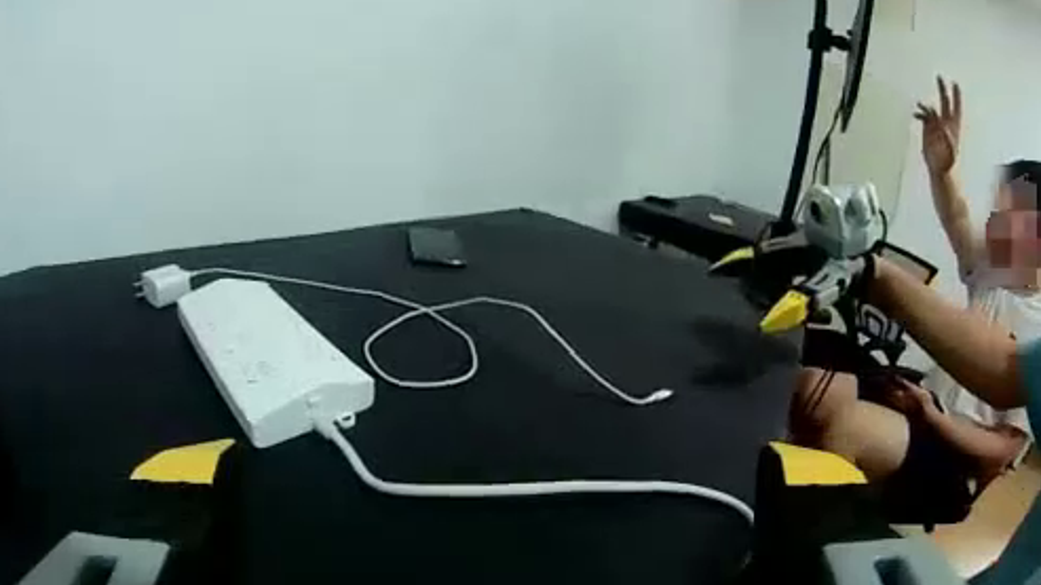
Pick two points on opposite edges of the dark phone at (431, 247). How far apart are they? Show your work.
True size ≈ 8.6 cm
Edges: (408, 247), (461, 247)
Apparent size = 461 - 408 = 53 px
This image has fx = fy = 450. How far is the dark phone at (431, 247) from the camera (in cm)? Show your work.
Depth = focal length · true size / apparent size = 450 · 8.6 / 53 = 73.0 cm
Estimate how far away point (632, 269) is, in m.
0.764
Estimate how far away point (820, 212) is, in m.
0.377
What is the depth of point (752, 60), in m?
1.960
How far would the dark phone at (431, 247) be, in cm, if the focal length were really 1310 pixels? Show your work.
Depth = focal length · true size / apparent size = 1310 · 8.6 / 53 = 212.6 cm
